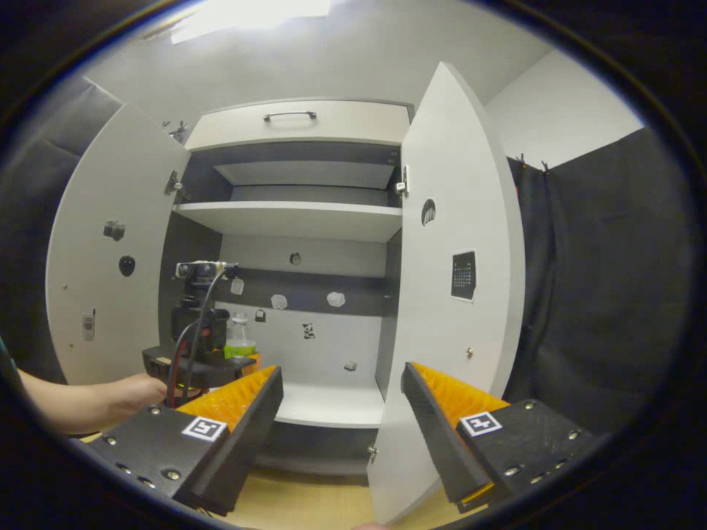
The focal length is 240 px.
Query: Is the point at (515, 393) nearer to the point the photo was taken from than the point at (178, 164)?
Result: Nope.
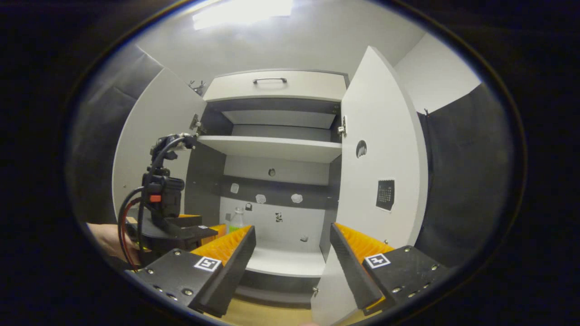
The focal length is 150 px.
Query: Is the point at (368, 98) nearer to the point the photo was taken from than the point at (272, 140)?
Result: Yep.
